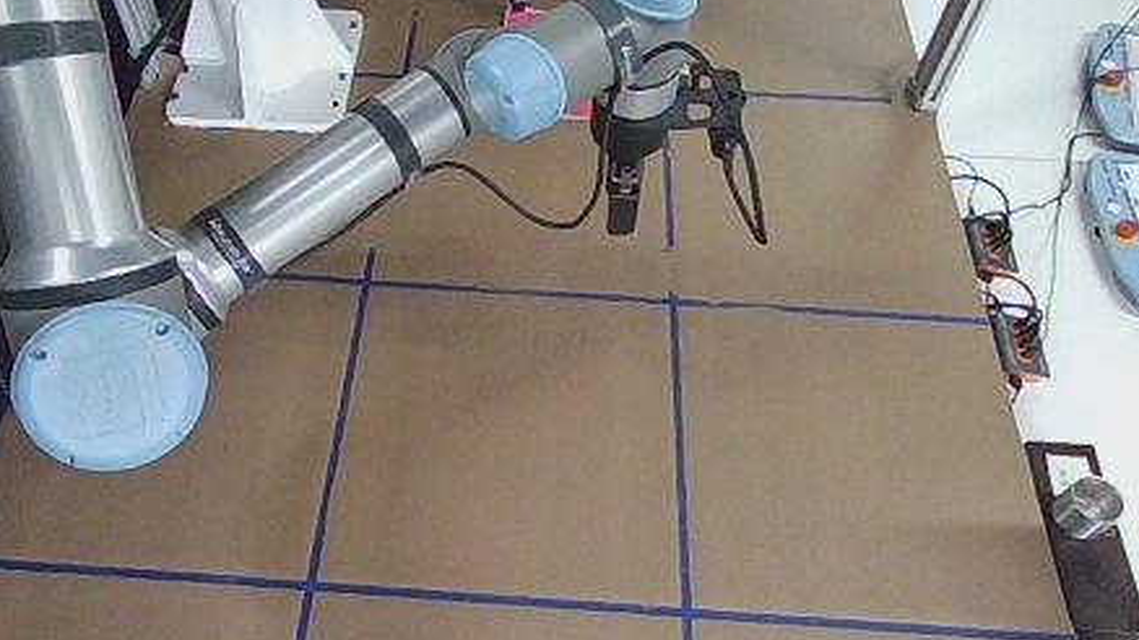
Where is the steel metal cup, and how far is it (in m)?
(1090, 508), 1.086 m
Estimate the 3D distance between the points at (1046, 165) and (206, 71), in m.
1.319
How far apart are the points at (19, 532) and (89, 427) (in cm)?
55.0
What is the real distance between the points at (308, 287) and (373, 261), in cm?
9.1
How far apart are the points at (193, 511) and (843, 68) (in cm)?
115.0
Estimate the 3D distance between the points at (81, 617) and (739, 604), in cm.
69.0
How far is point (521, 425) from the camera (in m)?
1.131
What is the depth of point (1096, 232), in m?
1.422
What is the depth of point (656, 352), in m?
1.193
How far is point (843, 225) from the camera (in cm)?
131.2
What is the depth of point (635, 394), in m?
1.162
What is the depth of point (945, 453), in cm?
111.2
